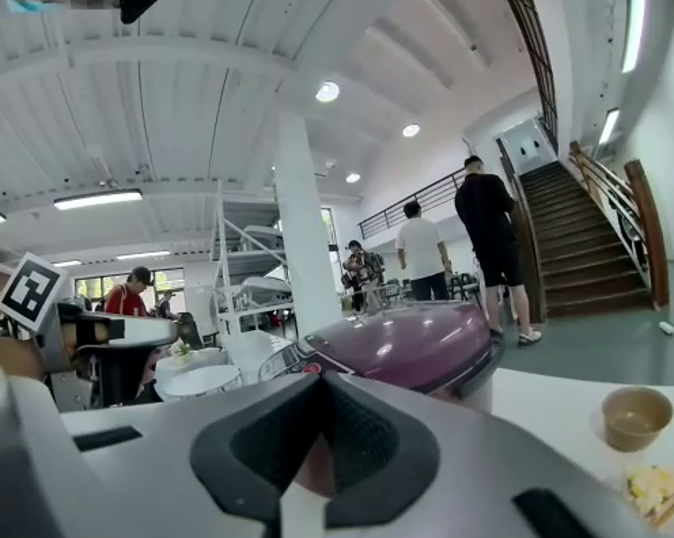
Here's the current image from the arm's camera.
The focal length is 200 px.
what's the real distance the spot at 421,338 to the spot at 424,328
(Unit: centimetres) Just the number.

2.5

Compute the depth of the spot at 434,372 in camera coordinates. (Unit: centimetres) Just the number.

18.5

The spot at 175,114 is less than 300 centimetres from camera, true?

yes

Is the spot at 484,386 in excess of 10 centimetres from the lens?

yes

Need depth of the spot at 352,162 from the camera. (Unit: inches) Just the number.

293.7

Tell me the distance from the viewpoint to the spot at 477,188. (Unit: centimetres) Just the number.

153.6

